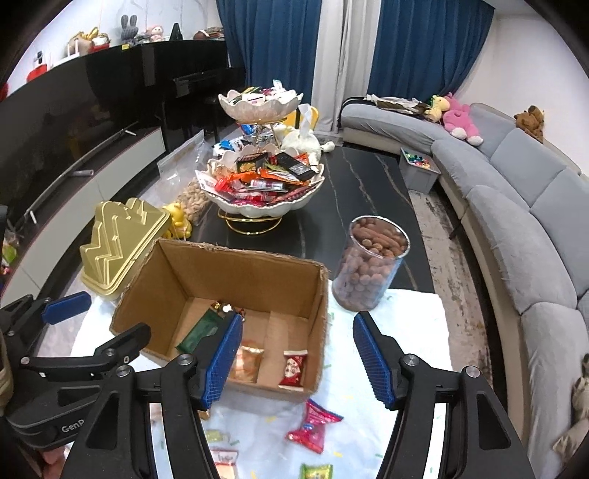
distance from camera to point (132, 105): 109 cm.
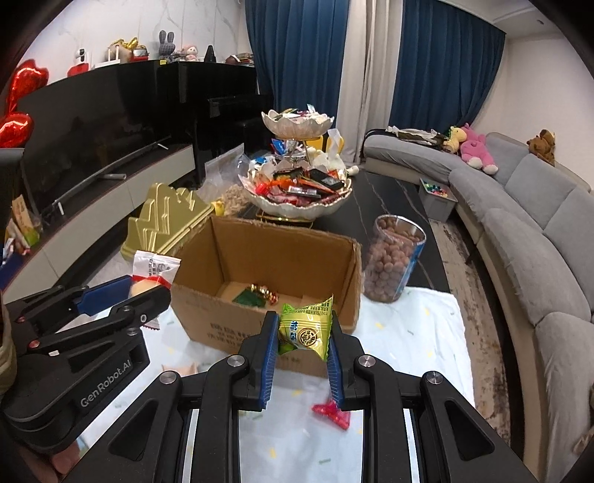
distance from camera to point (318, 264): 36 cm.
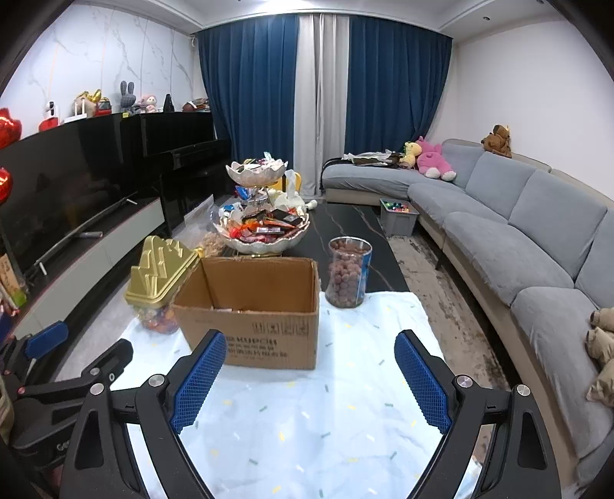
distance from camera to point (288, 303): 50 cm.
